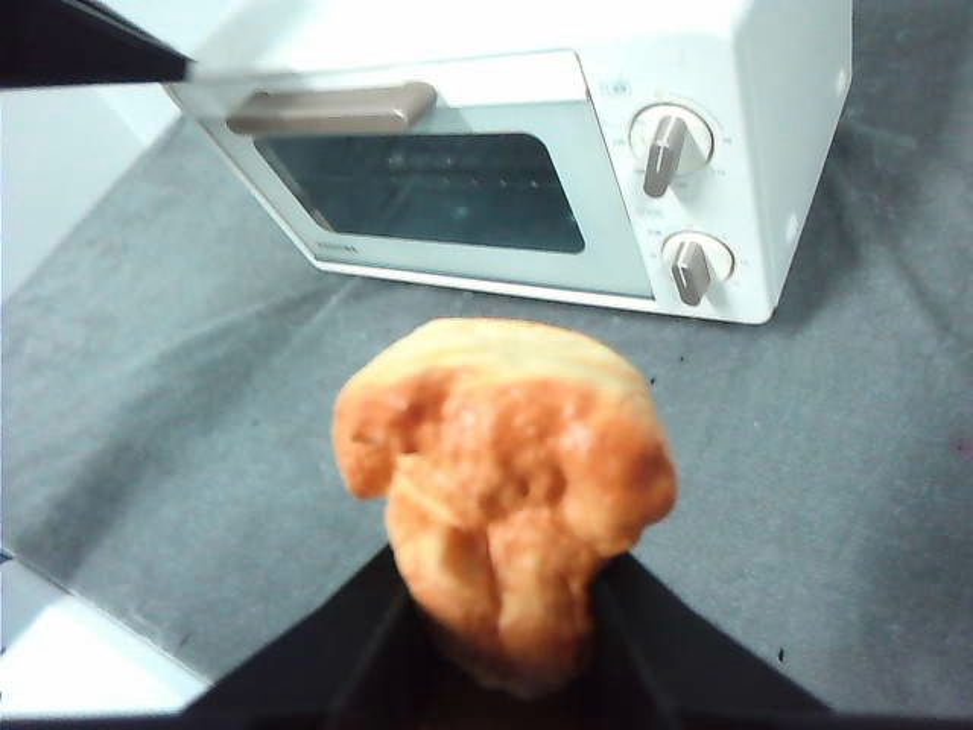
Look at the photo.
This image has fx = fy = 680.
- the golden-orange bread - width: 3.9 cm
- the golden-orange bread/the oven closer to camera: The golden-orange bread
